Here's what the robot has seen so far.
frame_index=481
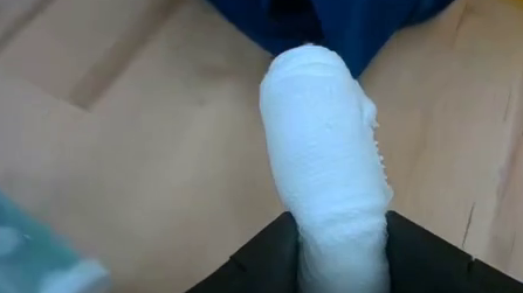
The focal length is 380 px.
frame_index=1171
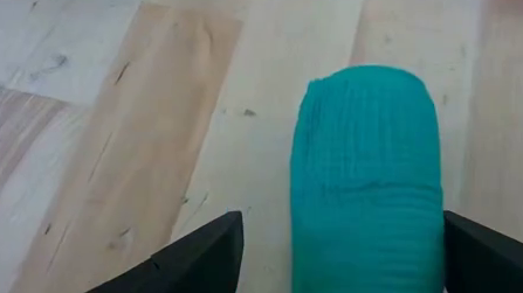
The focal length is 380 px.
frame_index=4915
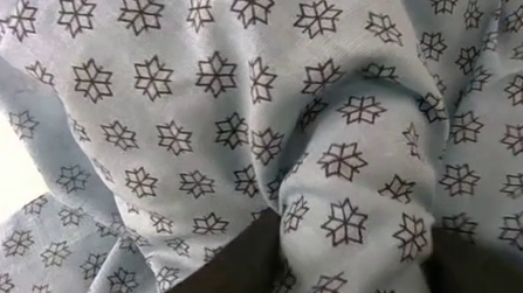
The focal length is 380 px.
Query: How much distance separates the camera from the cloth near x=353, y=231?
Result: approximately 7.4 cm
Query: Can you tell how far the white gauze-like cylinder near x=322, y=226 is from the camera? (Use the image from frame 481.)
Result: approximately 9.4 cm
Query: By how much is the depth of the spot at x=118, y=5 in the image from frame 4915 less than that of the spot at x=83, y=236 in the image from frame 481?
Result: 3.8 cm
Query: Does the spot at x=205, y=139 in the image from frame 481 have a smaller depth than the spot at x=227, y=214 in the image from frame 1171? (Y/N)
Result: N
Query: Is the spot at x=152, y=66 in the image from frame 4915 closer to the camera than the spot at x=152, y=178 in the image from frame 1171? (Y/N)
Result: Y
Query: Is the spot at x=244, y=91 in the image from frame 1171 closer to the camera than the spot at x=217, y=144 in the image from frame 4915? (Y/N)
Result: N
